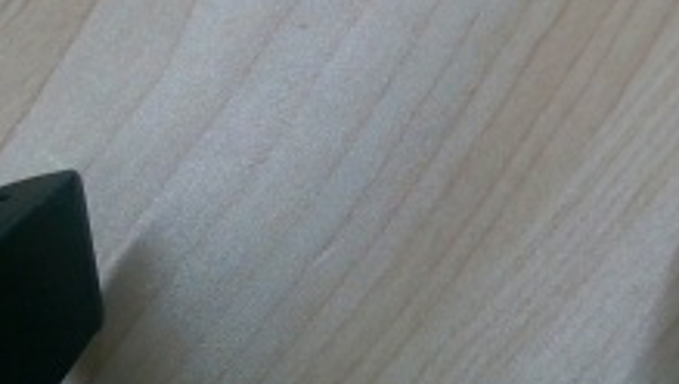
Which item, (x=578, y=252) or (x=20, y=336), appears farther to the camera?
(x=578, y=252)

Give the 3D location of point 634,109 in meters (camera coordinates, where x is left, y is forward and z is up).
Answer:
(-0.046, 0.103, 0.013)

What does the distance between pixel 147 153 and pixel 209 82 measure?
1.5cm

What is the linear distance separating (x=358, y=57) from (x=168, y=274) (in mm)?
45

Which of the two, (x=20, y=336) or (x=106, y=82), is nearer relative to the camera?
(x=20, y=336)

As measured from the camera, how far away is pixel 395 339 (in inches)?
3.66

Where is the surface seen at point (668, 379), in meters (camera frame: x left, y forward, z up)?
(-0.045, 0.089, -0.026)

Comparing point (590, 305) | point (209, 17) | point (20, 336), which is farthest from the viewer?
point (209, 17)

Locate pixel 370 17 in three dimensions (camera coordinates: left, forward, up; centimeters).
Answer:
(-0.5, 11.2, 2.9)

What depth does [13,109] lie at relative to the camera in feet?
0.359

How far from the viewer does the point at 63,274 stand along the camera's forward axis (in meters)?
0.078

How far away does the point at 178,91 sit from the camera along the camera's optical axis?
0.357ft

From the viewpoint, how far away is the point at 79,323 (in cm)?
8.1

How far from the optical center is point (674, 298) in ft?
0.303

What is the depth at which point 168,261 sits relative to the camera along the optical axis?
9.9cm

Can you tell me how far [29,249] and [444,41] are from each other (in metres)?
0.069

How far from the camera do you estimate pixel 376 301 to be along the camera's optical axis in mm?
95

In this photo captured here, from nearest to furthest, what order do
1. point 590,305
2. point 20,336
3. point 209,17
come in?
point 20,336, point 590,305, point 209,17

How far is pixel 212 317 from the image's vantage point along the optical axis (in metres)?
0.096
